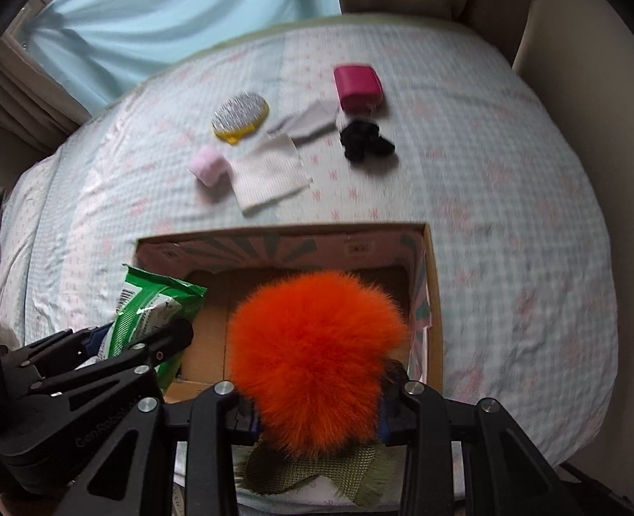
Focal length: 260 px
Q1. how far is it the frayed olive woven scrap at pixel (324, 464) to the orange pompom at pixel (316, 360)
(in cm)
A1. About 4.2 cm.

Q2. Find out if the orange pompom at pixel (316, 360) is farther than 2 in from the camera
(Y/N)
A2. Y.

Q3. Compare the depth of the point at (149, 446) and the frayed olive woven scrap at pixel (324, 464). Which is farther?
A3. The frayed olive woven scrap at pixel (324, 464).

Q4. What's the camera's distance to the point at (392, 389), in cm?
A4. About 7.6 cm.

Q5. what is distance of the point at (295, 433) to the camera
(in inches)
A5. About 2.6 in.

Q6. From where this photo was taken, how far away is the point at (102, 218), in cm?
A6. About 41.5 cm.

